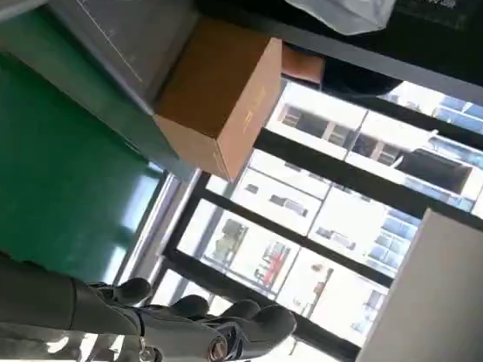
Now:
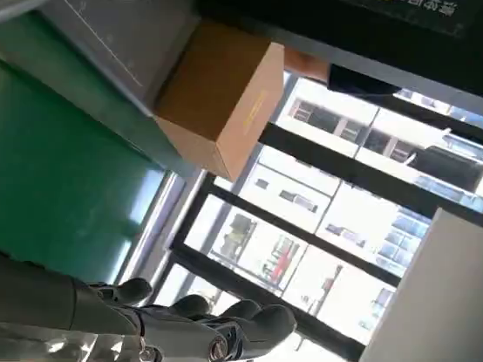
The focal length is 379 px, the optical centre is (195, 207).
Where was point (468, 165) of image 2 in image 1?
[453, 167]
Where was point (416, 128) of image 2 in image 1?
[403, 130]
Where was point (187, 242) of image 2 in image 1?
[179, 247]
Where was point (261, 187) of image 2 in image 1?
[252, 191]
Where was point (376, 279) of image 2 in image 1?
[367, 282]
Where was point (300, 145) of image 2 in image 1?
[290, 148]
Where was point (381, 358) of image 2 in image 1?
[375, 360]
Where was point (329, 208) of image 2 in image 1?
[320, 211]
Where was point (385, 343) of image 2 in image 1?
[379, 344]
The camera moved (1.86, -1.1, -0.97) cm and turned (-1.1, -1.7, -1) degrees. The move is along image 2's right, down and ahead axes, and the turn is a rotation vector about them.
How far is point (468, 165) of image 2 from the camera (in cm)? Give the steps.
Match in image 1: (453, 167)
Lens distortion: small
Corrected for the turn = (453, 167) rotated by (1.1, 1.7, 1) degrees = (471, 163)
Shift in x = 471 - 468 = 3 px, too small to triangulate
Depth ≈ 252.2 cm
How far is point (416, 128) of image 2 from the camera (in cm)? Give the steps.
Match in image 1: (403, 130)
Lens distortion: small
Corrected for the turn = (403, 130) rotated by (1.1, 1.7, 1) degrees = (420, 125)
Shift in x = 420 - 416 = 4 px, too small to triangulate
Depth ≈ 263.2 cm
